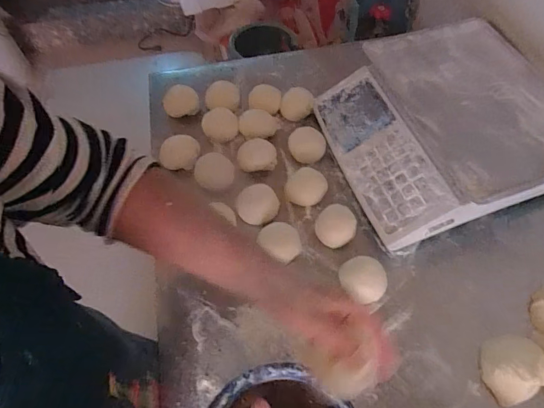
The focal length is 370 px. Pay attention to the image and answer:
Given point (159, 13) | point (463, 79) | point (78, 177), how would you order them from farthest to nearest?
point (159, 13) > point (463, 79) > point (78, 177)

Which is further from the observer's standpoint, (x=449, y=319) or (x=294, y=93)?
(x=294, y=93)

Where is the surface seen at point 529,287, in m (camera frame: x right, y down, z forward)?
(0.370, 0.120, 0.507)

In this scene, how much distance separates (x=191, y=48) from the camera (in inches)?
76.82

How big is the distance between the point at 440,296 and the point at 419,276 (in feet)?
0.125

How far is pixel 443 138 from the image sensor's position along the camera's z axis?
0.522m

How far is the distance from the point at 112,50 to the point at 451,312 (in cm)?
208.8

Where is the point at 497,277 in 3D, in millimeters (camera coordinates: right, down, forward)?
(328, 107, 517)

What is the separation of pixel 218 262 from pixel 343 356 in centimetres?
14.0

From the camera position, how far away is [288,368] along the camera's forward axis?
0.424m

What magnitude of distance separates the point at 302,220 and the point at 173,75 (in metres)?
0.429

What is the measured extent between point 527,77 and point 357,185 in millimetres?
347

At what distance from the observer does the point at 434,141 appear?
525 millimetres

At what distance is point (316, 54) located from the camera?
0.760m

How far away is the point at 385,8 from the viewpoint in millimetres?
966

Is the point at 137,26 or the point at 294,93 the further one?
the point at 137,26

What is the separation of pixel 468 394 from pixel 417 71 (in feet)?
1.552

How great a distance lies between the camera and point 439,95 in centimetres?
55.5

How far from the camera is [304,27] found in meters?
1.355

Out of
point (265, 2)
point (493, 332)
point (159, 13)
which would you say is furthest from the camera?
point (159, 13)

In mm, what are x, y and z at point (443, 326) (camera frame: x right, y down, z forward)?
(231, 165, 489)

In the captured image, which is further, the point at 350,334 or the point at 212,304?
the point at 212,304

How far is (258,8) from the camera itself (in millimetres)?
1322
